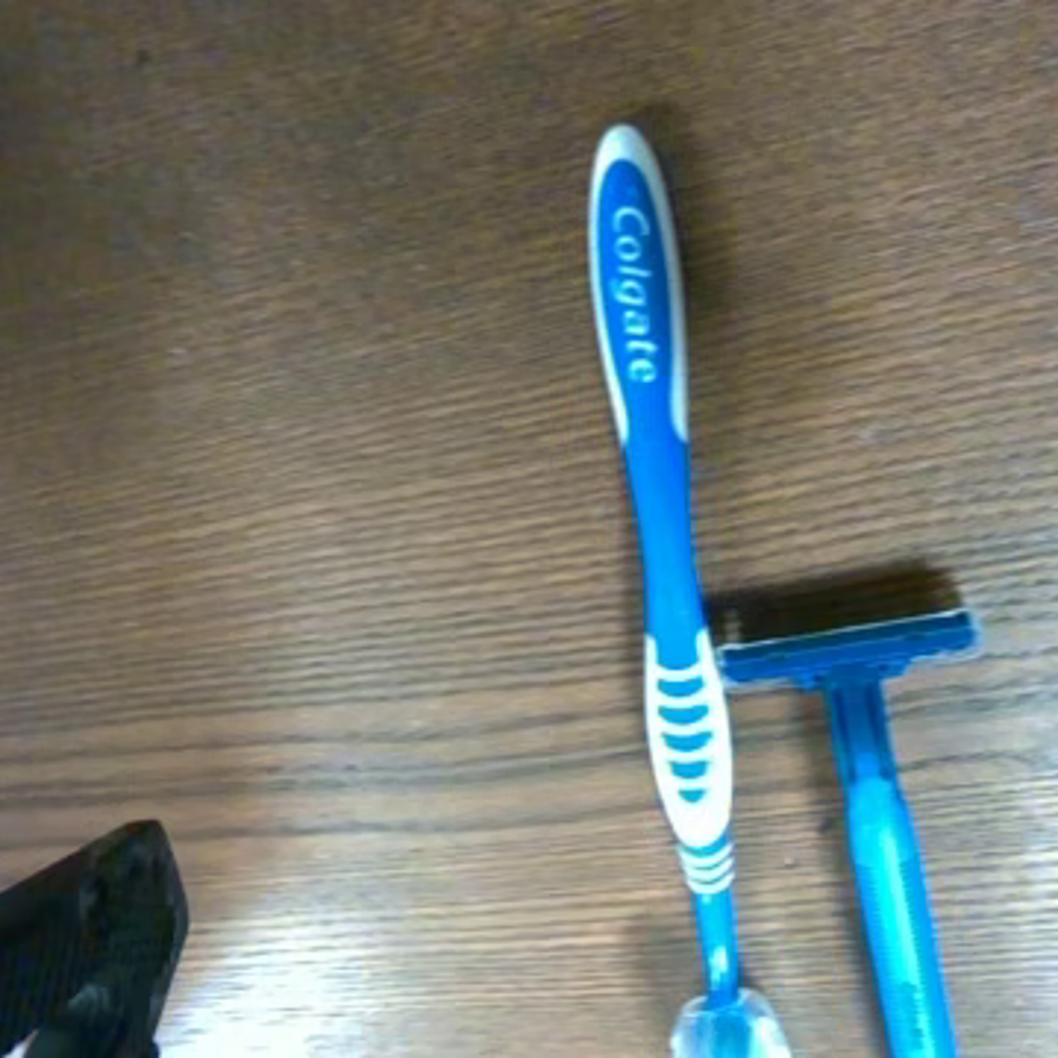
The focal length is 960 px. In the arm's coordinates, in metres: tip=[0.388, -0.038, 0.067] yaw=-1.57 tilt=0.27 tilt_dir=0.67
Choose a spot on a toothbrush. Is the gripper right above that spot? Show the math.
Toothbrush: pixel (621, 210)
Going straight down, the gripper lands at: (702, 653)
Offset right in the image ≈ -0.013 m
Offset up in the image ≈ 0.070 m
Image right, in the arm's axes = (cos(yaw), sin(yaw)) = (cos(-1.57), sin(-1.57)) = (0.001, -1.000)
Image up, in the arm's axes = (-sin(yaw), cos(yaw)) = (1.000, 0.001)
Move = offset right · image right + offset up · image up = -0.013 · (0.001, -1.000) + 0.070 · (1.000, 0.001) = (0.070, 0.013) m
Goal = tip + move = (0.388, -0.038) + (0.070, 0.013) = (0.458, -0.025) m
Distance to move = √(0.070² + 0.013²) = 0.071 m
Lined up (within 0.02 m)? 0.071 ≥ 0.02, so no
